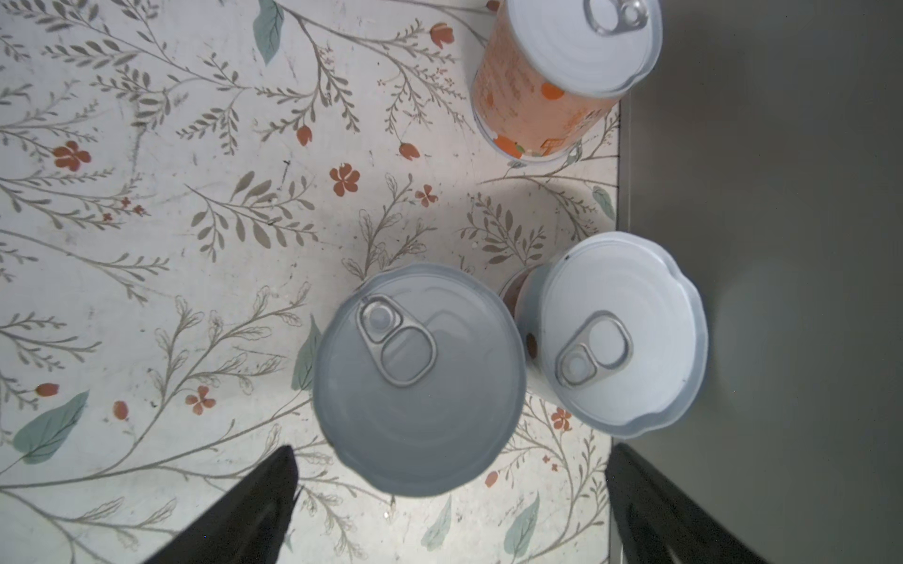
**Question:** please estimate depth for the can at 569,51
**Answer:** 13.8 centimeters

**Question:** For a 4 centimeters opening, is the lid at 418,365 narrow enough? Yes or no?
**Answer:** no

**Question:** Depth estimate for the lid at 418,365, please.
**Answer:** 11.4 centimeters

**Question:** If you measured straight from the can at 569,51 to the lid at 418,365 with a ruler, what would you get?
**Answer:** 13.9 centimeters

